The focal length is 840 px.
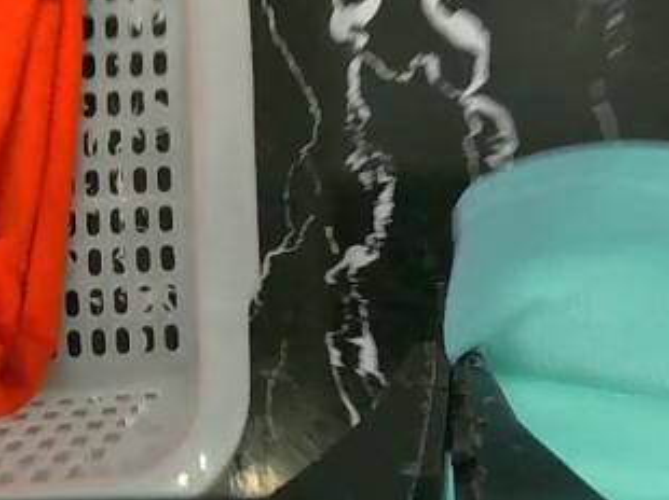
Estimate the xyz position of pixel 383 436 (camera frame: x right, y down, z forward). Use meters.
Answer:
(0.006, 0.022, 0.101)

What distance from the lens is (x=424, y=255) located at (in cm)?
33.8

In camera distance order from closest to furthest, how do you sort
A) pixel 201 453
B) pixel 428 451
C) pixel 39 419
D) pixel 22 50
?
pixel 428 451 → pixel 201 453 → pixel 39 419 → pixel 22 50

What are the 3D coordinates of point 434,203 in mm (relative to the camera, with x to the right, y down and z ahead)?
(41, -19, 339)

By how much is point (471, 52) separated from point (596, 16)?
2.15 inches

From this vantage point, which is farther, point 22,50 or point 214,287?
point 22,50

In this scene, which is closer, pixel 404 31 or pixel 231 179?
pixel 231 179

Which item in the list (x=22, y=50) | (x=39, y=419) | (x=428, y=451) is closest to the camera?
(x=428, y=451)

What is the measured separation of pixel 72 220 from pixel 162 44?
79mm

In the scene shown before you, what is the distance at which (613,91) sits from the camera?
0.33 metres

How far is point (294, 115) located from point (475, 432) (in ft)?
0.86

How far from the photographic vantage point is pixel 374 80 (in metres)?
0.35

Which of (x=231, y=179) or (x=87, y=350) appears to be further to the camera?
(x=87, y=350)

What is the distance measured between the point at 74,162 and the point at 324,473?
0.28 metres

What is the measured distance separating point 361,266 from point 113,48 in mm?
132

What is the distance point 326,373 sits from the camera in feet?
1.11

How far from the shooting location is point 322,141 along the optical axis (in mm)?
347

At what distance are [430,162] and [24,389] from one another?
174mm

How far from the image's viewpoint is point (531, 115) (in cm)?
33.8

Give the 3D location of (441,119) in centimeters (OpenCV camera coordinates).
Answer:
(4.4, -5.3, 34.2)

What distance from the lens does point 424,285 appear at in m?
0.34

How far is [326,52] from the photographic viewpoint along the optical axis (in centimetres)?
35.0

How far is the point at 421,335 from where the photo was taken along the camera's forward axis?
33.5cm
